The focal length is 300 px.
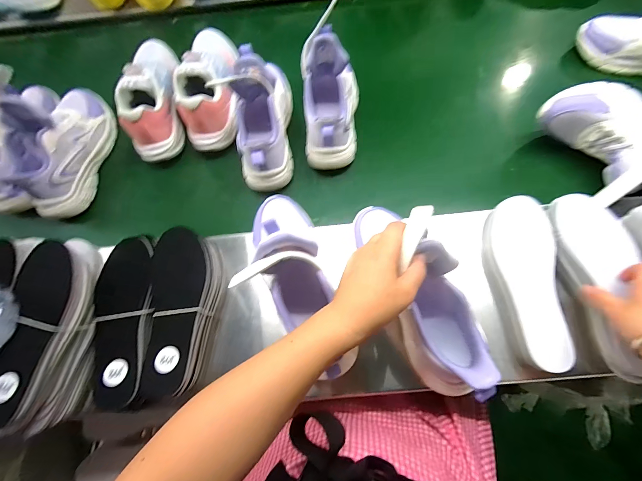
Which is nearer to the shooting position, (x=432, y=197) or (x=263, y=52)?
(x=432, y=197)

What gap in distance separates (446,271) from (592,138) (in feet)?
1.188

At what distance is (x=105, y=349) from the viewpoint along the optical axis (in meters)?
0.381

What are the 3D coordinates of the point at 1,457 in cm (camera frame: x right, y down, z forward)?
(-70.4, 48.0, 66.3)

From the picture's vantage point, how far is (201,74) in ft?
1.624

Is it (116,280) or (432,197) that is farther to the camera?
(432,197)

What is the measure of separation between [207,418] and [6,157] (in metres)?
0.554

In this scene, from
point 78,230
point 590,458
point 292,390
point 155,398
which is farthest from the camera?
point 590,458

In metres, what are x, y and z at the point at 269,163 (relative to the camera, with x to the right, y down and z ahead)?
(-0.080, -0.121, 0.471)

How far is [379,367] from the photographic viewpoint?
51.0 cm

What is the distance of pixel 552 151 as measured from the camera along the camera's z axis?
510 mm

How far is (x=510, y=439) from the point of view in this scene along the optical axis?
0.980m

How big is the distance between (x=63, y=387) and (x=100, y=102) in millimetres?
501

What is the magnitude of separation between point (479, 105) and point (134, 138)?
0.605 metres

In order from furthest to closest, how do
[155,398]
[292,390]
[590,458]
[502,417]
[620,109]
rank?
1. [502,417]
2. [590,458]
3. [620,109]
4. [155,398]
5. [292,390]

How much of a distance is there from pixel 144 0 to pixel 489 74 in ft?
2.395

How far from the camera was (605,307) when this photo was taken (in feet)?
1.093

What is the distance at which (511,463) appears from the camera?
965 mm

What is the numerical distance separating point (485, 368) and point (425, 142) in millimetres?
389

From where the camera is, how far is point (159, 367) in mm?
350

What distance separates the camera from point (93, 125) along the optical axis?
0.543 metres

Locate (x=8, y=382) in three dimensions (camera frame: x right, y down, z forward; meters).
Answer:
(-0.339, 0.155, 0.327)

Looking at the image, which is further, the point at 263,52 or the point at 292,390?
the point at 263,52
